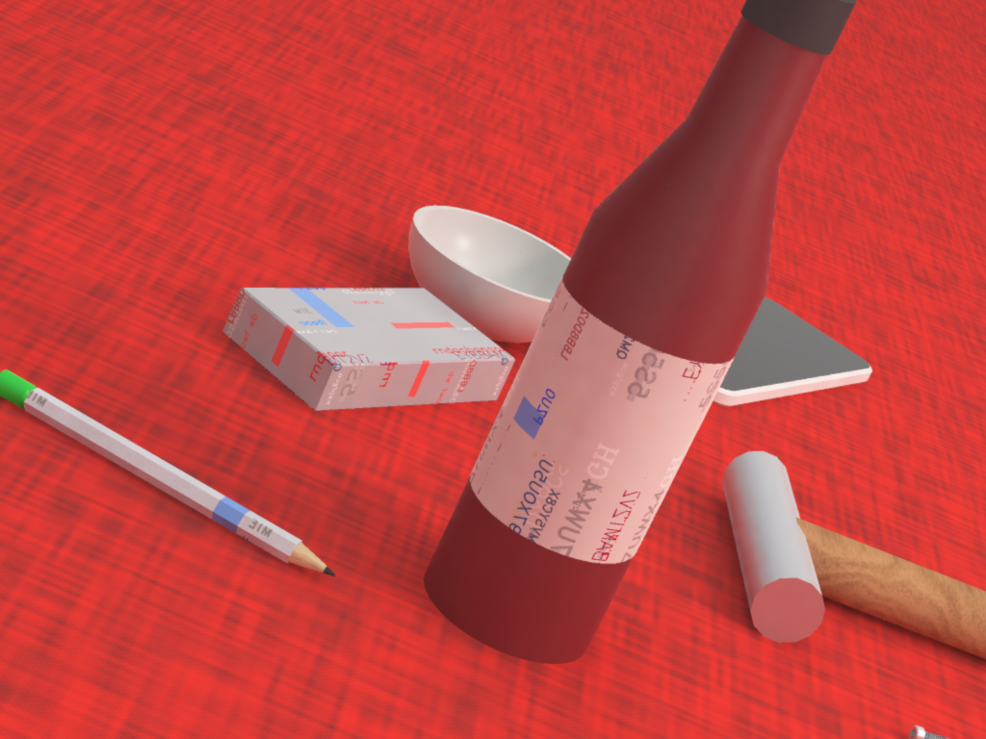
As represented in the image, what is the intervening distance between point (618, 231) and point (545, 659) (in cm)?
14.5

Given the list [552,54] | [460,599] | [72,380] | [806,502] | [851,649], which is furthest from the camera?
[552,54]

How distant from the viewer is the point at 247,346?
85.1 centimetres

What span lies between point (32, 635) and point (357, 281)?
0.373 meters

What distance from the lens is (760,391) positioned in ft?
3.401

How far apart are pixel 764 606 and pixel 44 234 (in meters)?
0.312

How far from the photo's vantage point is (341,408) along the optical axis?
0.841 metres

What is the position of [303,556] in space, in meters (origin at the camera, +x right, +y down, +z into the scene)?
(-0.060, 0.060, 0.714)

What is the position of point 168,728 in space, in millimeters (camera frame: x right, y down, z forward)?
(-88, 97, 608)

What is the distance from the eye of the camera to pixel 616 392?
690mm

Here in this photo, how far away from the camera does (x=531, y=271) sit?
1.014 metres

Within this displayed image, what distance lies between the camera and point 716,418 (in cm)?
100.2

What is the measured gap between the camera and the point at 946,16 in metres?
2.403

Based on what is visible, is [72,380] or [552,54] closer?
[72,380]

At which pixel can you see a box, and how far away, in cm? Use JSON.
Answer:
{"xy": [367, 346], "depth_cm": 85.1}

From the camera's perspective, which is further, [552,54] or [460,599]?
[552,54]

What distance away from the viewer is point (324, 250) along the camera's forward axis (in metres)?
0.987

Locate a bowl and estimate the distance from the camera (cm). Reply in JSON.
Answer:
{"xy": [490, 259], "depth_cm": 101.5}

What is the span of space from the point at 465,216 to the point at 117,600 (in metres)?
0.390
